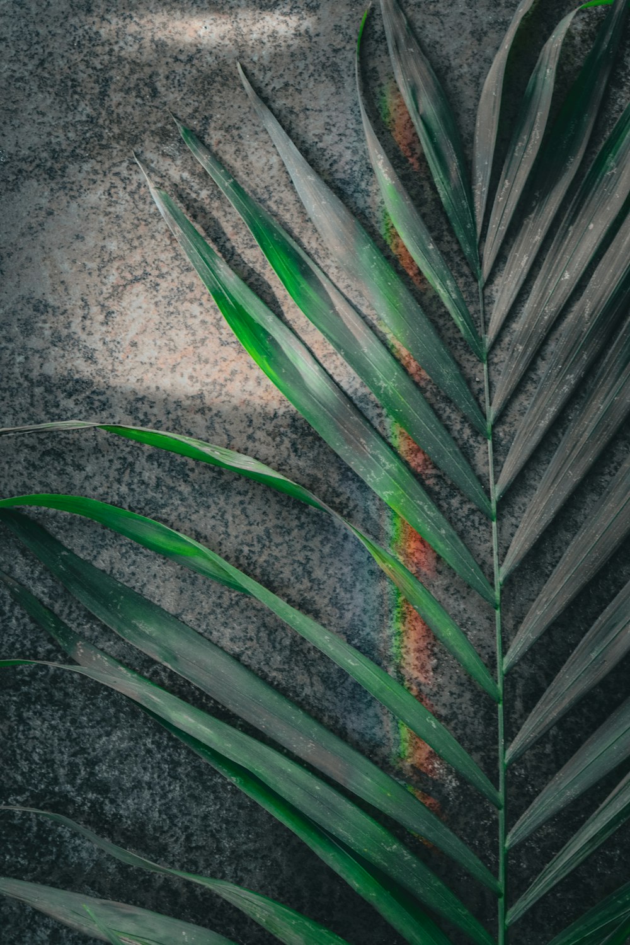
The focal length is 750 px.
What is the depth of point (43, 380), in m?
0.361
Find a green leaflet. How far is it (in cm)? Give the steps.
Location: (319, 399)
Edge pixels: (149, 183), (492, 603)
Span in pixels = sqrt((492 - 149)**2 + (603 - 183)**2) = 542 px
True span ~ 23.5 cm
Distance from the camera = focal length * true span / span in pixels = 750 * 23.5 / 542 = 32.5 cm
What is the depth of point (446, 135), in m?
0.344
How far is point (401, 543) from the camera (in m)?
0.347
